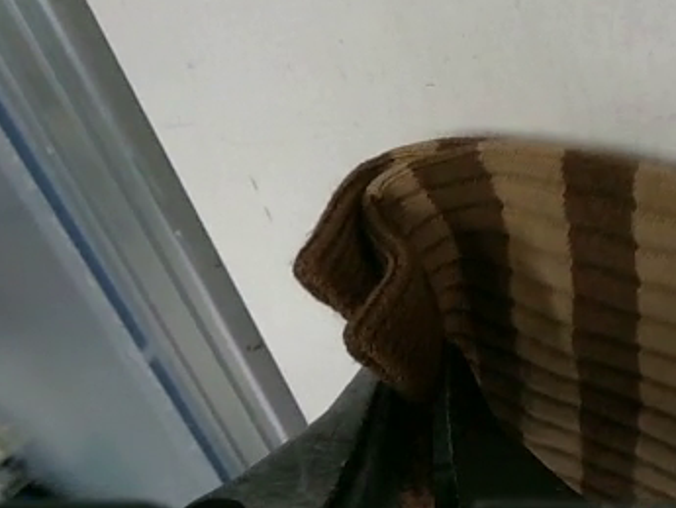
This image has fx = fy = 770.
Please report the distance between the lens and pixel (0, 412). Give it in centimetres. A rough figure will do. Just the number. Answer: 63
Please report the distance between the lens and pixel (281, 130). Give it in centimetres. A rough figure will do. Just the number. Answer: 16
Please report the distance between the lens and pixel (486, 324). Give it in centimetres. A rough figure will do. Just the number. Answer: 14
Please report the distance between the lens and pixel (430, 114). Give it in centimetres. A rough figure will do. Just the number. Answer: 13
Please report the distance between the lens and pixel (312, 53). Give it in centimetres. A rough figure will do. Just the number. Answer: 14
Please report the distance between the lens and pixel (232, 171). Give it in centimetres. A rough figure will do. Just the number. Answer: 19
